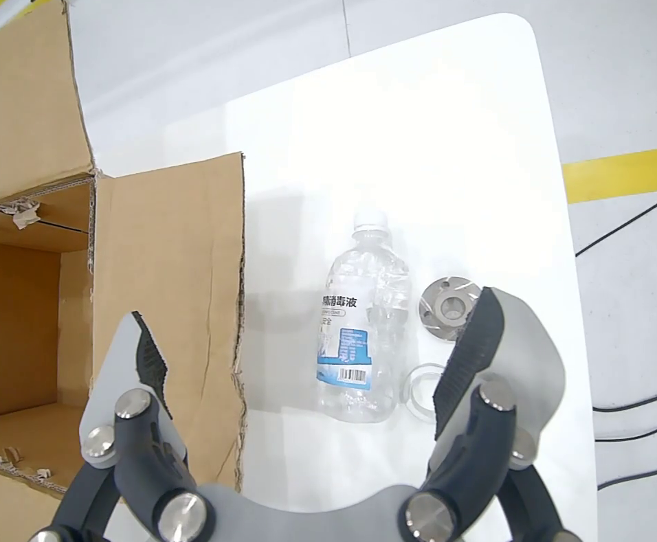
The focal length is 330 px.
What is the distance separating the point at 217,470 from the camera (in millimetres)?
199

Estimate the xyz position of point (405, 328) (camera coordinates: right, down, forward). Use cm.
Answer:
(6.7, 5.3, 29.3)

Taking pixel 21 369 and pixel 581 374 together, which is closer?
pixel 581 374

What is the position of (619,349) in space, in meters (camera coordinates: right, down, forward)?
(0.636, 0.175, 0.700)

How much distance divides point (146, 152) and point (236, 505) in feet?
1.620

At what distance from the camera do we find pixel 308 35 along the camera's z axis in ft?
3.453

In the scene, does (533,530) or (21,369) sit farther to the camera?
(21,369)

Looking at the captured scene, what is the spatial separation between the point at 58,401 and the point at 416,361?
51.6cm

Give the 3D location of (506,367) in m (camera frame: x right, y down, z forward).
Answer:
(0.043, 0.024, 0.079)

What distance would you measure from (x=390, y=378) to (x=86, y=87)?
72.14 inches

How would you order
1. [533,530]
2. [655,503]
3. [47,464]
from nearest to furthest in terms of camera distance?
[533,530] → [47,464] → [655,503]

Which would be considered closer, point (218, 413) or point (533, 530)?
point (533, 530)

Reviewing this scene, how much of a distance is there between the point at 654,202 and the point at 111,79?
1.896 metres

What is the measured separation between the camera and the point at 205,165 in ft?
0.693

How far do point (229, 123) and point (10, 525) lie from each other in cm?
43.3

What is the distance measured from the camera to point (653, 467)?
64.3 centimetres

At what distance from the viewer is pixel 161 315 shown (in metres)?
0.214

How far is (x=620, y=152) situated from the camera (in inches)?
29.25

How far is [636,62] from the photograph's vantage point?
29.08 inches

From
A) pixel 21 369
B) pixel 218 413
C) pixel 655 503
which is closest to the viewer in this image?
pixel 218 413

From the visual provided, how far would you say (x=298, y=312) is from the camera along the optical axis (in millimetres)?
346

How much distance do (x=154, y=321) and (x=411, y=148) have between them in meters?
0.268

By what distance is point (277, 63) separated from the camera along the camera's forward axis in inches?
41.89
